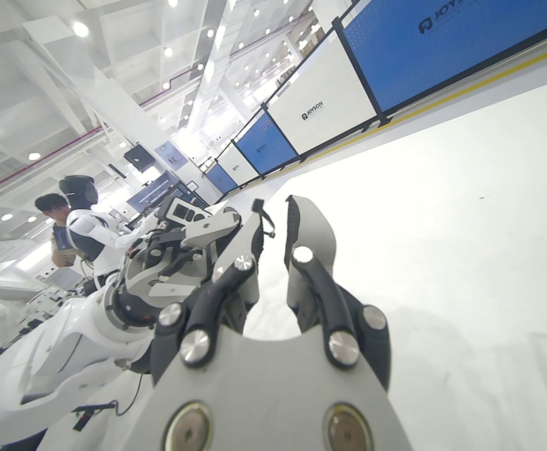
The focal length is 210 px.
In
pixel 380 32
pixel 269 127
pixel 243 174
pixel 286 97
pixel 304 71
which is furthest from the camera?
pixel 243 174

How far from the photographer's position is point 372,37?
5.578 feet

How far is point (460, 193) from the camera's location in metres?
0.228

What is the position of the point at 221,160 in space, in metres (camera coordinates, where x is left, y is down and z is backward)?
(1.228, -1.222, -4.257)

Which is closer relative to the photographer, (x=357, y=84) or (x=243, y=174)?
(x=357, y=84)

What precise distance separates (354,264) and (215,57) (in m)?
8.380

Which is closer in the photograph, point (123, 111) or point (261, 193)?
point (261, 193)

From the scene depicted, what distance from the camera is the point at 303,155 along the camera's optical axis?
3.019 m

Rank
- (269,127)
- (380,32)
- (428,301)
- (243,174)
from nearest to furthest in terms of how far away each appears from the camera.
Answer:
(428,301)
(380,32)
(269,127)
(243,174)

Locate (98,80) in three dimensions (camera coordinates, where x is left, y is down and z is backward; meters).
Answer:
(4.160, -3.136, -4.409)

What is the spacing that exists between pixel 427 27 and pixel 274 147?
211.3 cm

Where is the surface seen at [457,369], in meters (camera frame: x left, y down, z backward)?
(-0.124, 0.106, -0.132)

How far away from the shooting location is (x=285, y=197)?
612 mm

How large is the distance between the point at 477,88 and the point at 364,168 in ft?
6.079

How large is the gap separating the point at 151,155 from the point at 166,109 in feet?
9.771

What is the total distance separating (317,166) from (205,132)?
5.782m

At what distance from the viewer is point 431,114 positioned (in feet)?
5.219

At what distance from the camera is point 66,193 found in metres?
1.297

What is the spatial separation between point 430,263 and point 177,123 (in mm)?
8354

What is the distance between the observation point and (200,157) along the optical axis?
6.916m

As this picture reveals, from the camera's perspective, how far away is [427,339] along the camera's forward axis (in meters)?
0.154

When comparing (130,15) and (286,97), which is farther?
(130,15)

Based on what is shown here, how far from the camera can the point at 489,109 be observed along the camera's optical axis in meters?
0.295
